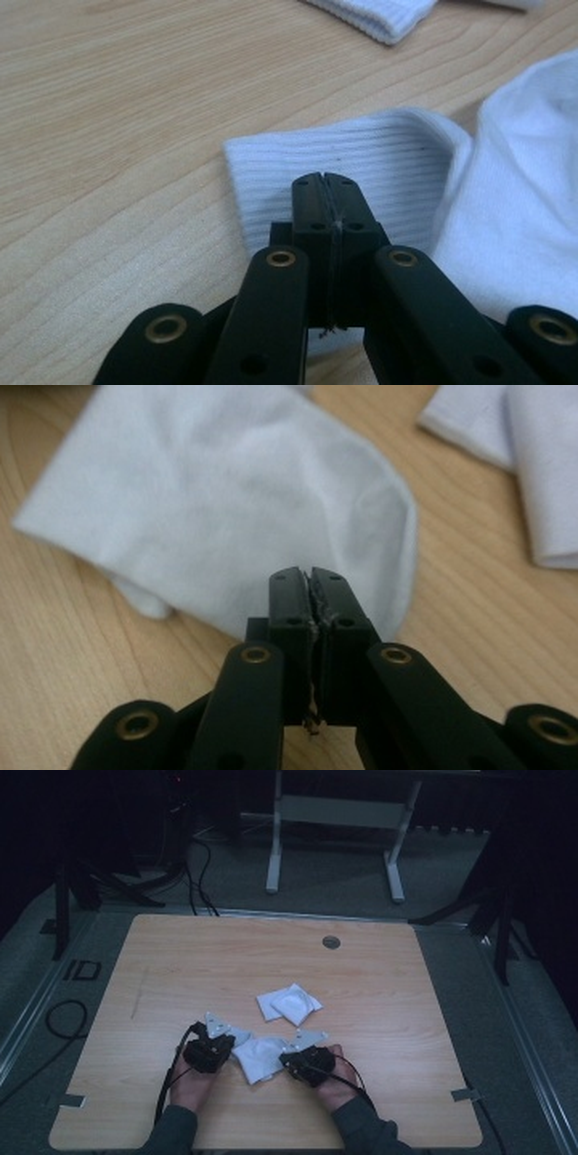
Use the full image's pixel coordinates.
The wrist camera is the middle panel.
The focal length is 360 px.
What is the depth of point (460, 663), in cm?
11.6
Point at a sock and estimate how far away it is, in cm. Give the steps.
Location: (235, 493)
Endpoints: (22, 505), (415, 514)
Span in pixels = √((415 - 22)² + (514 - 505)²) = 393 px
True span ≈ 13.8 cm
Distance from the camera = focal length · true span / span in pixels = 360 · 13.8 / 393 = 12.6 cm
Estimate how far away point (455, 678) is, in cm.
11.4
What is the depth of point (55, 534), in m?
0.118
